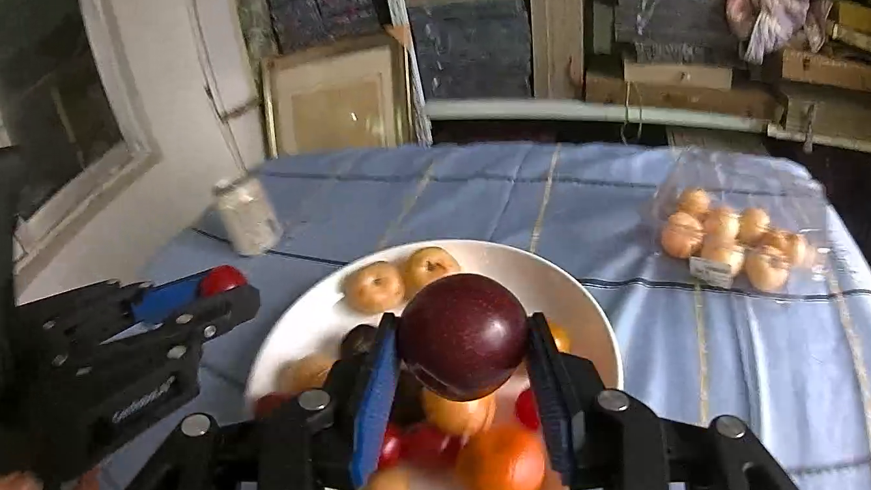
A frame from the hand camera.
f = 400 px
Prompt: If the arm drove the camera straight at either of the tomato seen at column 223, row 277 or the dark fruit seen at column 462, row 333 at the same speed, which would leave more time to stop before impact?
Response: the tomato

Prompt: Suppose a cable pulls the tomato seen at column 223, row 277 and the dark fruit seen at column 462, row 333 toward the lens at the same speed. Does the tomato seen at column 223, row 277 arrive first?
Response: no

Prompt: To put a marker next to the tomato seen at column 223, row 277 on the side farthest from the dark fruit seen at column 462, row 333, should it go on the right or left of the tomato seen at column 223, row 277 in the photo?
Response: left

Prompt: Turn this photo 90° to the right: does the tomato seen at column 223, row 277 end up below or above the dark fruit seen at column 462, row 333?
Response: above

